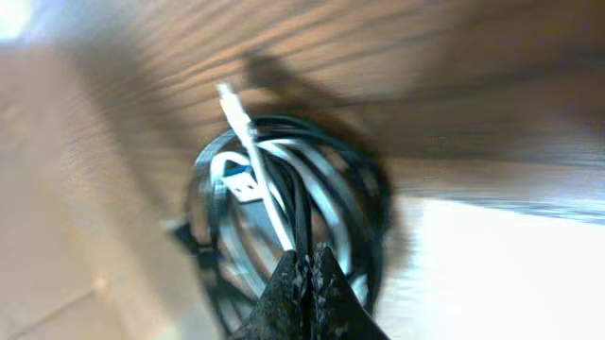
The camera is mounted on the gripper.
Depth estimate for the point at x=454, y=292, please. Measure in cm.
About 10.9 centimetres

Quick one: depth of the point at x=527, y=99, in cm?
About 7.5 centimetres

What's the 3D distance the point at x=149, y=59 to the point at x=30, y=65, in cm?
About 35.0 centimetres

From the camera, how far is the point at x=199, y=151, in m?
About 0.190 metres

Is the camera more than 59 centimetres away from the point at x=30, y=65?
No

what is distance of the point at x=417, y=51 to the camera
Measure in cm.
About 8.8 centimetres

